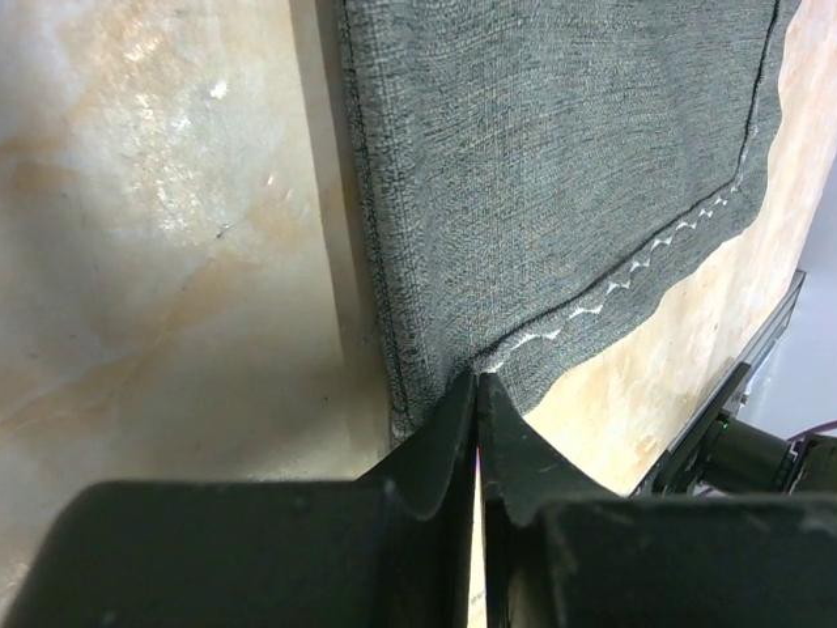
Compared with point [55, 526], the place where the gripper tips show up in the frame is higher.
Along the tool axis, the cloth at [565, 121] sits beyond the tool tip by 5.4 cm.
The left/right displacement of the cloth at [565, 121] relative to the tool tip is 2.4 cm right.
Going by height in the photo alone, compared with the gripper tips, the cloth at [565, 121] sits higher.
